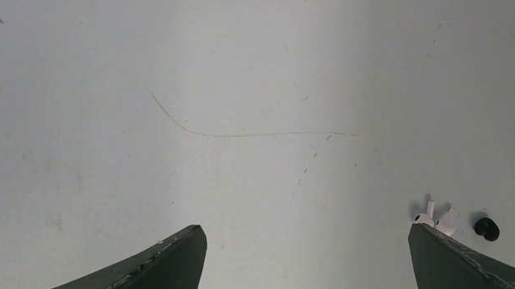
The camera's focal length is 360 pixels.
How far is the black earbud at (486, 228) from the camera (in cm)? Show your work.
Real size ≈ 2.7 cm
Edge pixels: (478, 220), (497, 239)
Apparent size = sqrt((497 - 478)^2 + (239 - 220)^2) = 27 px
Distance = focal length * real size / apparent size = 360 * 2.7 / 27 = 36.0 cm
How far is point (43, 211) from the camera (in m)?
0.232
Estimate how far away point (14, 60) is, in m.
0.222
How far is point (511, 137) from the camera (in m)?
0.380
